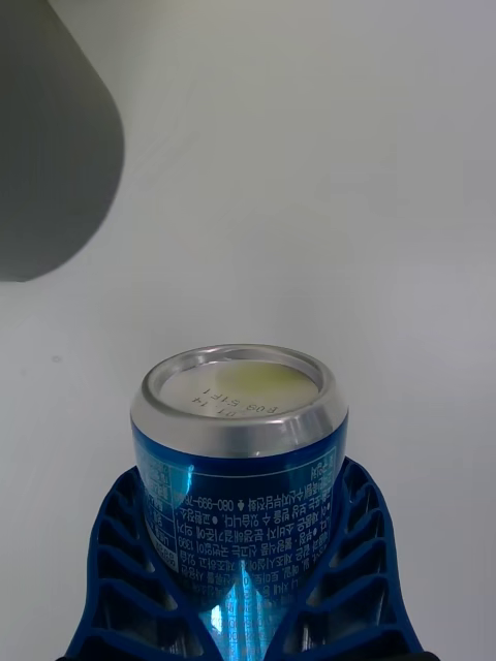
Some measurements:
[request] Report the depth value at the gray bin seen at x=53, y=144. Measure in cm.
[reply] It's roughly 19.5 cm from the lens.
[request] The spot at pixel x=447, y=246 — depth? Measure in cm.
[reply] 19.6 cm or so.
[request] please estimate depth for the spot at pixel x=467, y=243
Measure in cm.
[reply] It's roughly 19.4 cm from the lens.
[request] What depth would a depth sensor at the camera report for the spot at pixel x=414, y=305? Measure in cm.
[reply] Depth: 19.8 cm.
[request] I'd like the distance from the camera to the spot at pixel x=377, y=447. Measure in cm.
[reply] Close to 19.8 cm.
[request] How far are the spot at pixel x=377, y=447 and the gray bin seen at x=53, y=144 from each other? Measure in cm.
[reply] About 21.6 cm apart.
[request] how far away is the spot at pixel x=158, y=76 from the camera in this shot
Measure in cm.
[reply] Depth: 23.6 cm.
